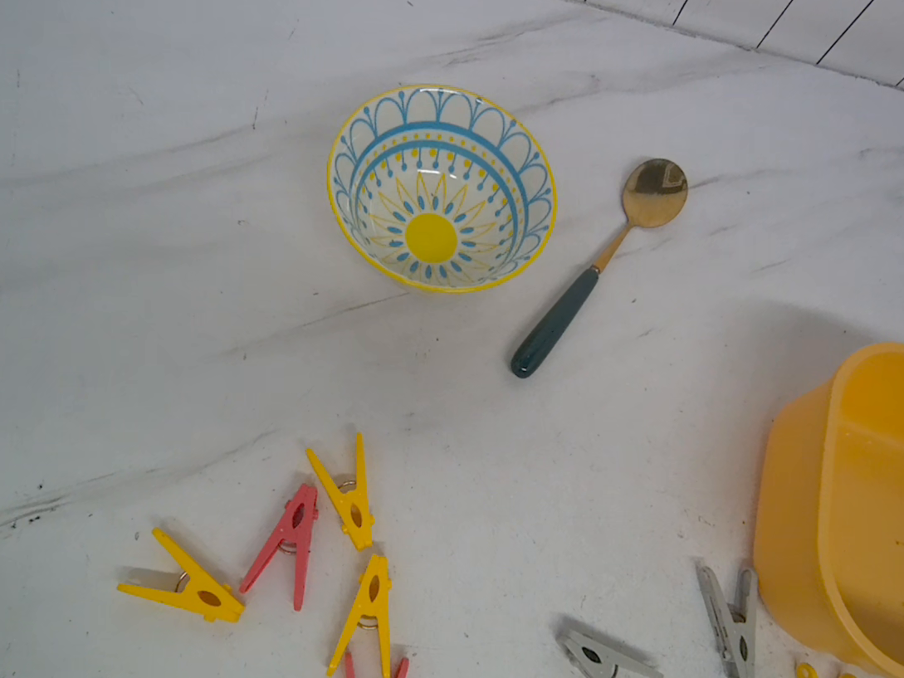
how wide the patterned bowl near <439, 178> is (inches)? Somewhere near 4.7 in.
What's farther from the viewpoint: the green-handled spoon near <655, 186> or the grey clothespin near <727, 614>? The green-handled spoon, by depth.
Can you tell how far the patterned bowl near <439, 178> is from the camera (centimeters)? Around 33.7 cm.
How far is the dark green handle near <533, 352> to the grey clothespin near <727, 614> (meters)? It's about 0.168 m.
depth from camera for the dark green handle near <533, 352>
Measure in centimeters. Depth: 32.1 cm.
